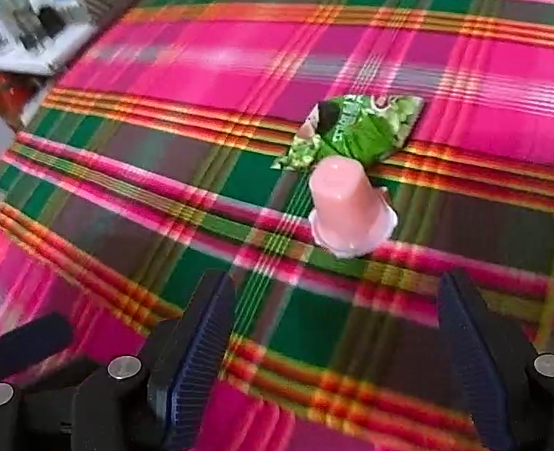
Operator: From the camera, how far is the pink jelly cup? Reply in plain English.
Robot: The pink jelly cup appears at a camera distance of 8.4 inches.
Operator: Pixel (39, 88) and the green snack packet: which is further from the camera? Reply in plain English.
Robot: In this photo, of pixel (39, 88) and the green snack packet, the more distant one is pixel (39, 88).
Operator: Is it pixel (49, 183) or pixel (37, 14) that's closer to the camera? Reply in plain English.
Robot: Weighing pixel (49, 183) against pixel (37, 14) for camera distance, the nearer is pixel (49, 183).
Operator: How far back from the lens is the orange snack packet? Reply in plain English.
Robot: I can't see the orange snack packet here.
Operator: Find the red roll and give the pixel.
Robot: I can't answer that: there isn't a red roll in the photo.
